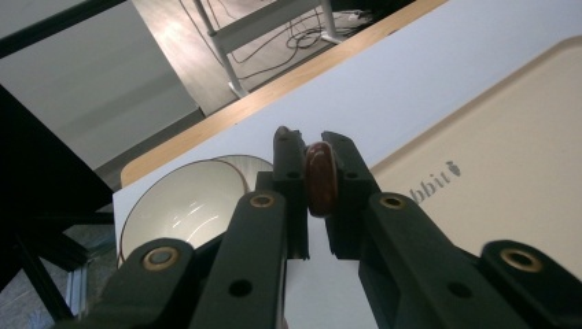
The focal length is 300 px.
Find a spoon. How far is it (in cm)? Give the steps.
Location: (319, 178)
Endpoints: (318, 143), (323, 215)
Apparent size = sqrt((323 - 318)**2 + (215 - 143)**2) = 72 px
Actual size ~ 2.3 cm
Distance from the camera = focal length * actual size / apparent size = 300 * 2.3 / 72 = 9.6 cm
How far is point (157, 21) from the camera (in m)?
3.95
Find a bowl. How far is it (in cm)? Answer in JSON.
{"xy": [181, 206], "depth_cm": 28.6}
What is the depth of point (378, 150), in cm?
33.1
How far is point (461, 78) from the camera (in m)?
0.38
